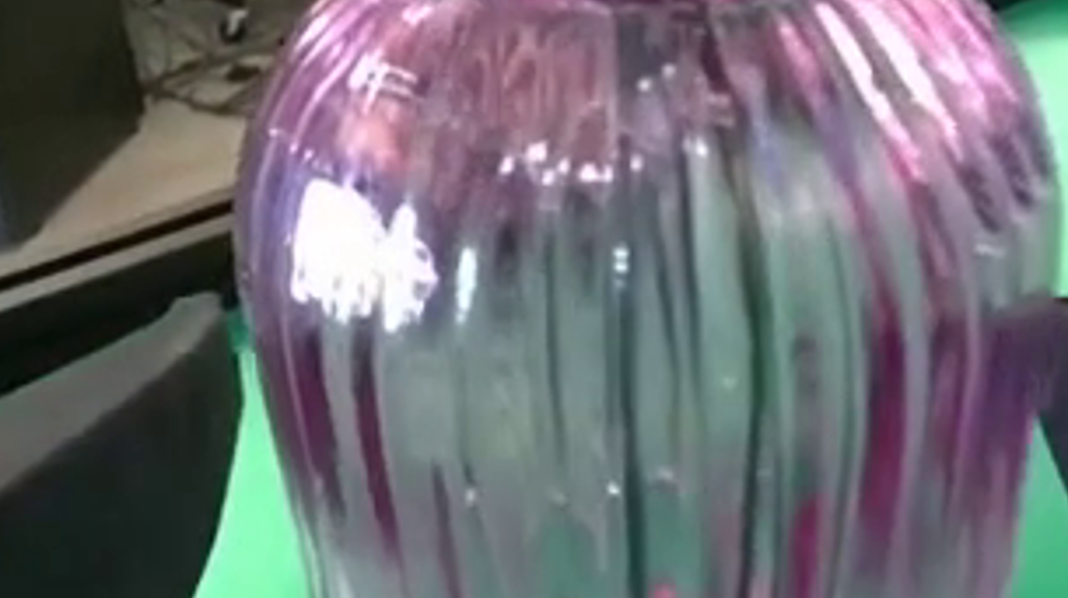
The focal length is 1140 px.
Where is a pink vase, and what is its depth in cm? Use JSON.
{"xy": [649, 201], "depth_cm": 6.9}
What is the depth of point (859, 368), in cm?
7.3
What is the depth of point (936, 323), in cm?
7.4
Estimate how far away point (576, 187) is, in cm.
7.0
